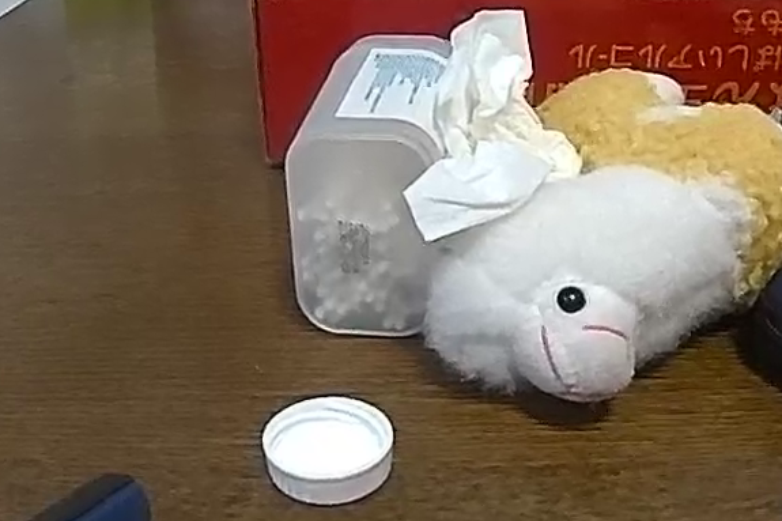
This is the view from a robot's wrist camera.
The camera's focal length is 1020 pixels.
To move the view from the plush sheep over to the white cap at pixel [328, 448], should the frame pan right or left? left
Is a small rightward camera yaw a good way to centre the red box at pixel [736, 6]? yes
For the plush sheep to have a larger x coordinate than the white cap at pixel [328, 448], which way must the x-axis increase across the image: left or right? right
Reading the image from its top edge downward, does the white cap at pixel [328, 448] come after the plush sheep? yes
